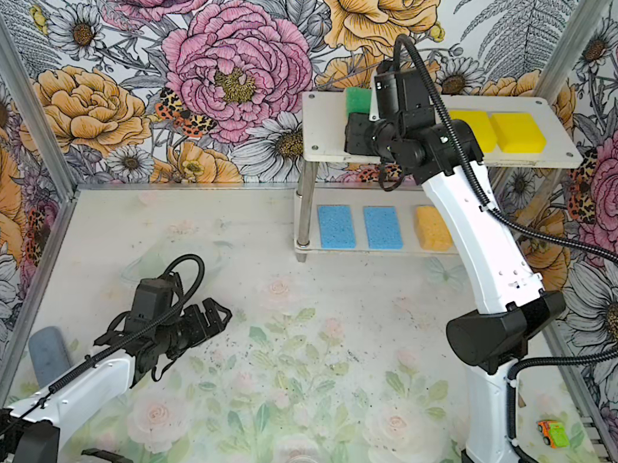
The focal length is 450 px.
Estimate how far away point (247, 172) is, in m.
1.261
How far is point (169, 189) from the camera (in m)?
1.276
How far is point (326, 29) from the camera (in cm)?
95.7
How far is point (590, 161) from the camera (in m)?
0.927
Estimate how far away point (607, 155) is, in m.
0.880
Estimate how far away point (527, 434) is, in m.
0.837
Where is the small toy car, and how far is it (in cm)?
(554, 434), 80.5 cm
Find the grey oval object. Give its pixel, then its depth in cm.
(49, 352), 90.6 cm
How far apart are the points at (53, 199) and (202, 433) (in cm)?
76.3
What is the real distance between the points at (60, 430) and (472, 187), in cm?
52.5
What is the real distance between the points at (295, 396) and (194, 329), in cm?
25.0
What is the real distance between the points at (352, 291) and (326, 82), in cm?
49.2
